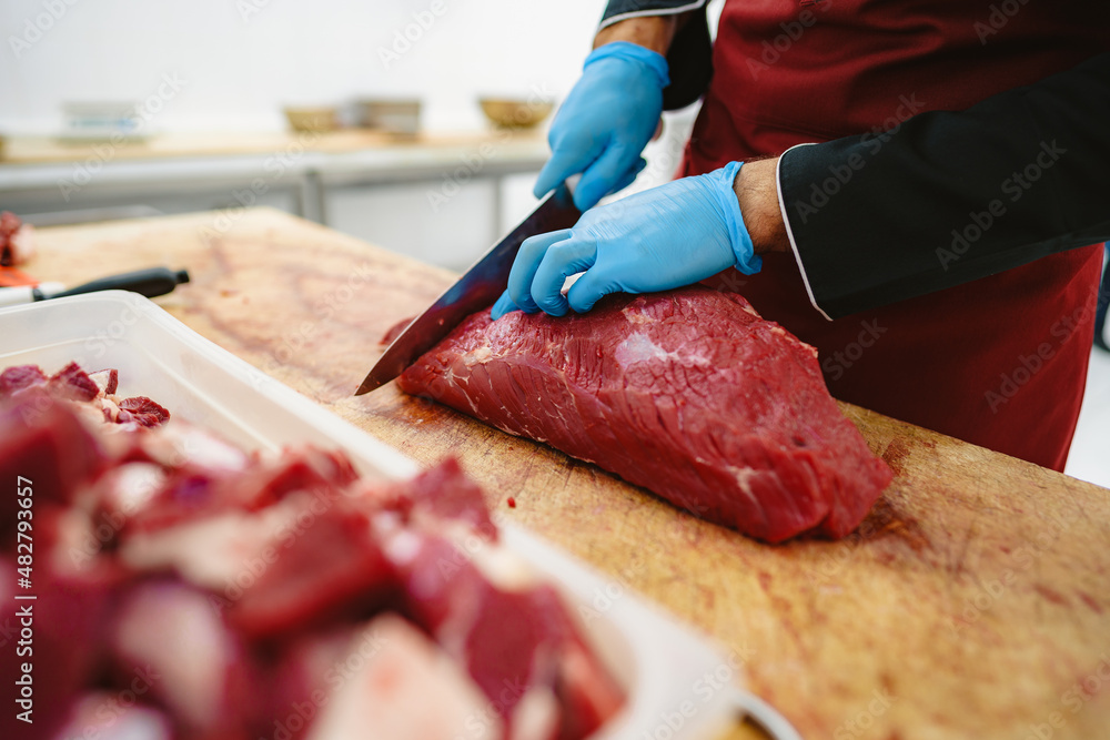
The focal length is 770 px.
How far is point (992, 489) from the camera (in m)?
0.474
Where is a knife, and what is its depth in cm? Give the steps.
Pixel: (470, 290)
Endpoints: (354, 394), (569, 196)
Size in the image = sqrt((569 - 354)**2 + (394 - 196)**2) = 292 px
True size ~ 22.0 cm
Distance from the camera = focal length * true size / size in the image = 770 * 22.0 / 292 = 58.0 cm
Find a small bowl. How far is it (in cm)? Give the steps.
Pixel: (515, 111)
Endpoints: (482, 110), (550, 113)
Size in the image = sqrt((550 - 482)**2 + (113 - 110)**2) = 68 px
True size ~ 14.6 cm
Distance from the camera = focal length * true size / size in the image = 770 * 14.6 / 68 = 165.3 cm
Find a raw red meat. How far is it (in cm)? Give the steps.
Pixel: (669, 406)
Endpoints: (446, 340), (889, 473)
Size in the image = sqrt((889 - 446)**2 + (473 - 340)**2) = 463 px
True size ~ 27.8 cm
Distance from the camera = focal length * true size / size in the image = 770 * 27.8 / 463 = 46.2 cm
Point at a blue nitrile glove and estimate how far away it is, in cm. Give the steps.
Pixel: (635, 246)
Endpoints: (497, 300), (739, 213)
Size in the image = sqrt((739 - 497)**2 + (300 - 213)**2) = 257 px
True size ~ 16.8 cm
Distance from the camera = focal length * true size / size in the image = 770 * 16.8 / 257 = 50.3 cm
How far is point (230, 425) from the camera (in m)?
0.440
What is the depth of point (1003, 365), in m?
0.581
